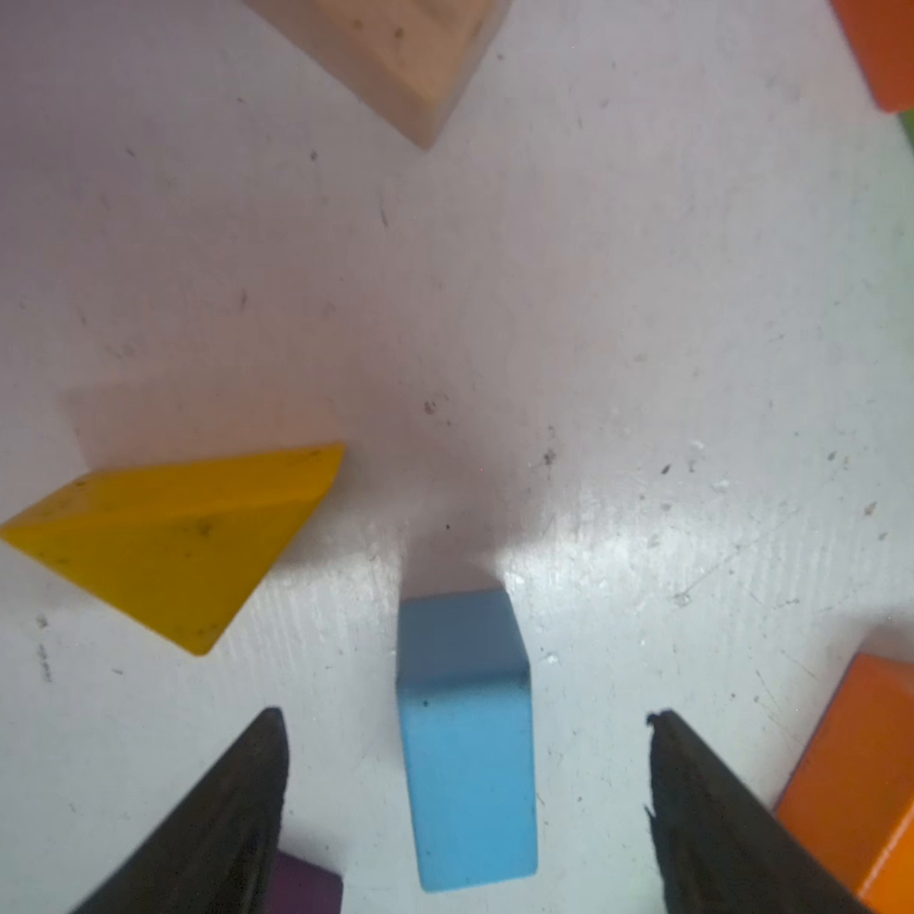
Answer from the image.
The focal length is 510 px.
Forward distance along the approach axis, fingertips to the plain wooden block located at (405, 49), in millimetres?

Roughly 28 millimetres ahead of the tips.

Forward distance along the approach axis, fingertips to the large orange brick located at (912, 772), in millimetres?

Roughly 19 millimetres ahead of the tips.

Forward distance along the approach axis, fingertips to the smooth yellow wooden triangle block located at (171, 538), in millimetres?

Roughly 12 millimetres ahead of the tips.

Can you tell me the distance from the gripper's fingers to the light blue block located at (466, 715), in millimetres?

roughly 13 millimetres

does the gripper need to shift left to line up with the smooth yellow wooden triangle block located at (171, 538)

yes

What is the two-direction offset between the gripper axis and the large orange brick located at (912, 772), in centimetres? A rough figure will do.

Aligning the claw with the large orange brick located at (912, 772) in the gripper frame takes 11 centimetres to the right and 4 centimetres down.

